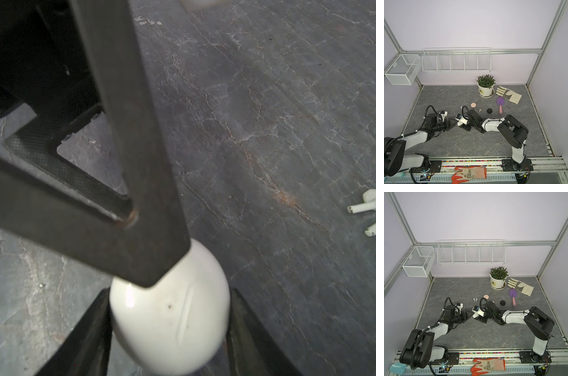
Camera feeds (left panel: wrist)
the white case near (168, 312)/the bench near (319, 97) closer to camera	the white case
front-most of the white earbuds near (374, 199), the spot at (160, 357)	the spot at (160, 357)
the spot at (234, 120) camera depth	0.22 m
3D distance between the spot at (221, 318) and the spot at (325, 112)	0.24 m
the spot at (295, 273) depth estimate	0.16 m
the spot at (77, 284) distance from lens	0.14 m
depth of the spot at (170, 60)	0.24 m
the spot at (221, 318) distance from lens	0.08 m
